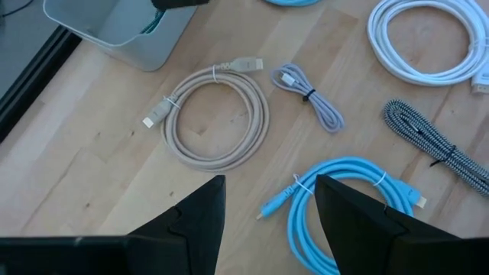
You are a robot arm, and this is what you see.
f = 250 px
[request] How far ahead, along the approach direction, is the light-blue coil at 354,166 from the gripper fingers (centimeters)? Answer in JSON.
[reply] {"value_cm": 15.9}
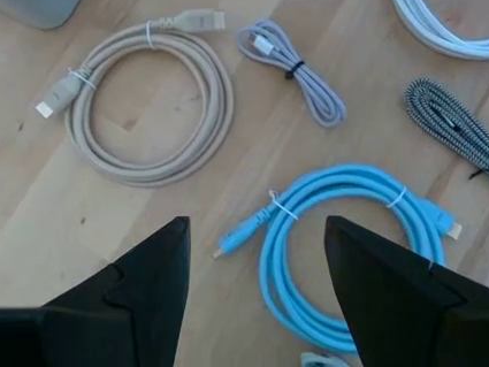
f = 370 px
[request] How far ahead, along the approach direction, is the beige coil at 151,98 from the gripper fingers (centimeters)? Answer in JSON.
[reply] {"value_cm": 22.8}
